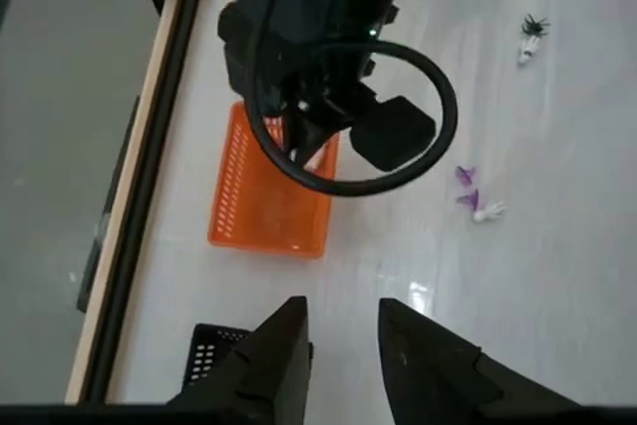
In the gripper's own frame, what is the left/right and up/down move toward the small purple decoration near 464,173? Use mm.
right by 165 mm and down by 34 mm
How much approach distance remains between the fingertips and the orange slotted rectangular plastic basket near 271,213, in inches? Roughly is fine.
14 in
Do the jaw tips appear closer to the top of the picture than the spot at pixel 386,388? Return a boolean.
true
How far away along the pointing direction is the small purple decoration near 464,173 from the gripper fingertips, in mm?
374 mm
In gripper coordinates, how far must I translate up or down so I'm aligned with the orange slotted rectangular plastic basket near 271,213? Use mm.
down by 75 mm
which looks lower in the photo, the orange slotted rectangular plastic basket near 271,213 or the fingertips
the fingertips
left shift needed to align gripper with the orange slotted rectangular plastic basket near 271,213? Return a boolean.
true
